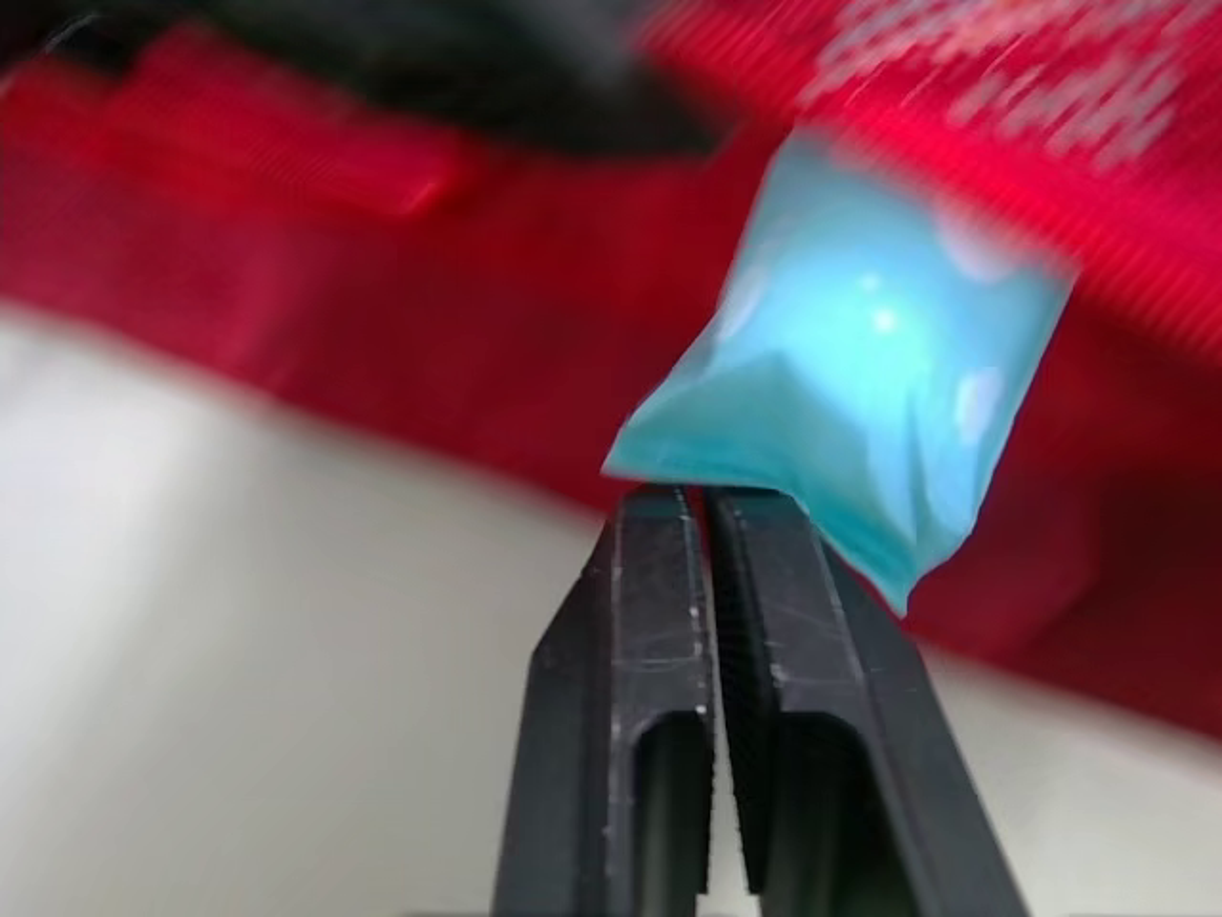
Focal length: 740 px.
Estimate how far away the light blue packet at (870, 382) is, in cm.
9.5
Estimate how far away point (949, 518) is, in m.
0.092
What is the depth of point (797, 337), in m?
0.086
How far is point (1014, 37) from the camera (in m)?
0.085
